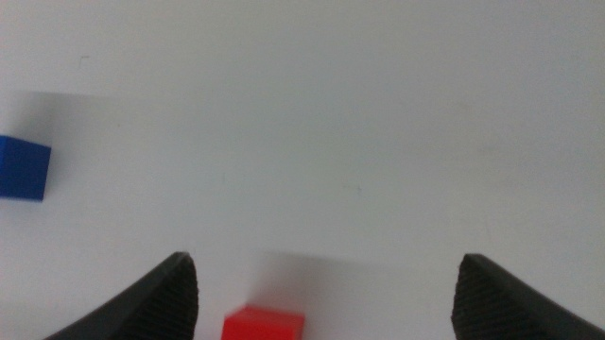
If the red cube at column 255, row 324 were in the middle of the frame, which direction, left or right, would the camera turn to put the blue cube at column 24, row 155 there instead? Left
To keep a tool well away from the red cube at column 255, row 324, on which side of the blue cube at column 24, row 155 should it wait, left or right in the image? Left
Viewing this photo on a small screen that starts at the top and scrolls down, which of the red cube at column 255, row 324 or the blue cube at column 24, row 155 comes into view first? The blue cube
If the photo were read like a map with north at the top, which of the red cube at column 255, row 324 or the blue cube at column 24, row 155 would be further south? The red cube
